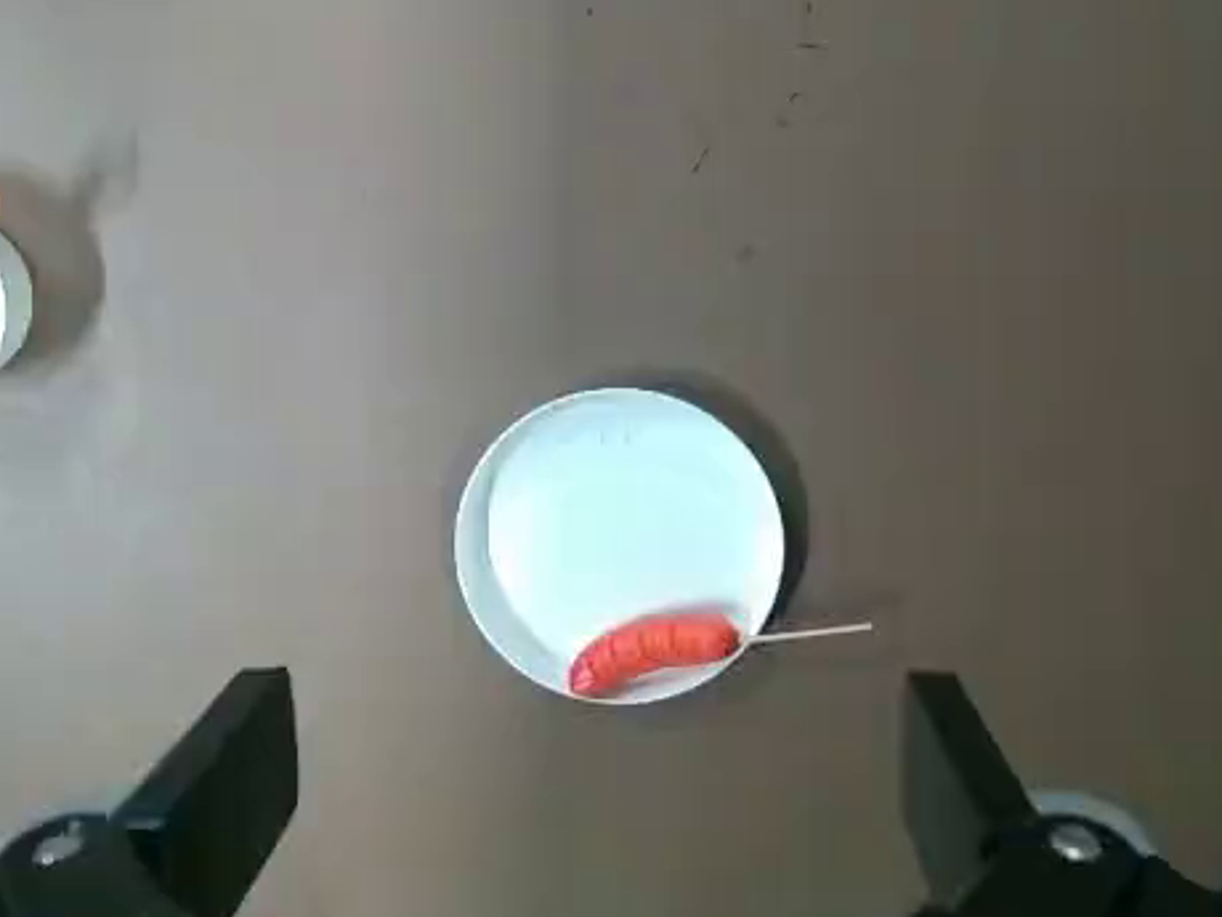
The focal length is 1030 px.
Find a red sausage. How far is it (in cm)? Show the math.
Position in the image: (668, 641)
Opposite edges: (568, 674), (730, 623)
Size in pixels = sqrt((730 - 568)^2 + (674 - 623)^2) = 170 px
Actual size: about 9.6 cm
Distance = focal length * actual size / size in pixels = 1030 * 9.6 / 170 = 58.2 cm
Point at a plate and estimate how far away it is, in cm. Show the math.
Position in the image: (614, 509)
Opposite edges: (461, 582), (768, 478)
Size in pixels = sqrt((768 - 461)^2 + (582 - 478)^2) = 324 px
Actual size: about 18.2 cm
Distance = focal length * actual size / size in pixels = 1030 * 18.2 / 324 = 57.9 cm
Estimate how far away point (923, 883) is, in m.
0.61
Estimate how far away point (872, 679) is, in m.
0.60
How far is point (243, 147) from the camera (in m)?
0.57
